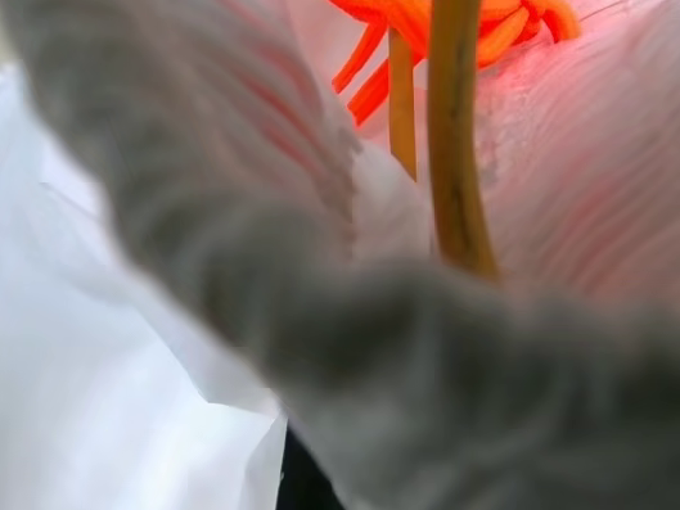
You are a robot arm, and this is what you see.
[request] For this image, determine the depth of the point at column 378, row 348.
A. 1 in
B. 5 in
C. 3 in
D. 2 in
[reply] C. 3 in
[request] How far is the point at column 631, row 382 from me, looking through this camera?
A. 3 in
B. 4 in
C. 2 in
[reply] A. 3 in
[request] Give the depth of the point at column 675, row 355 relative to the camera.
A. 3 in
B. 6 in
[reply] A. 3 in
